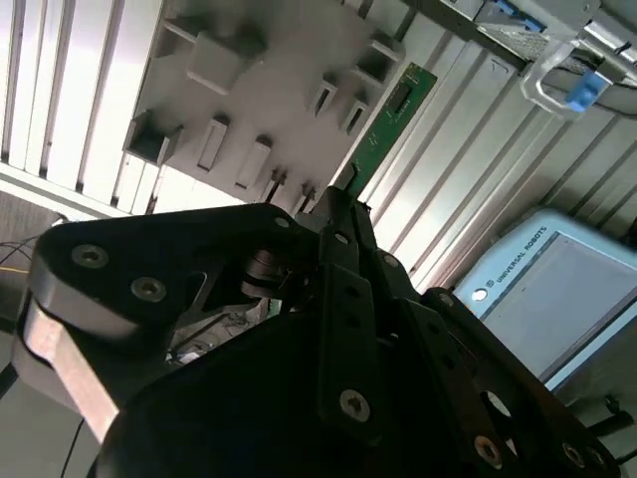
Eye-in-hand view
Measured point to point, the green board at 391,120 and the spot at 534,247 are 348 millimeters apart.
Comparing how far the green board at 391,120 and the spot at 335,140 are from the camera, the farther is the spot at 335,140.
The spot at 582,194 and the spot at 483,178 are 117 millimeters apart.
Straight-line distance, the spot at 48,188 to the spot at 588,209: 615 millimeters.
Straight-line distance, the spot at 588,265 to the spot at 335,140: 327 millimeters.
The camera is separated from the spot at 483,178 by 430 millimeters.
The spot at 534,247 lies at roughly 430 millimeters from the camera.
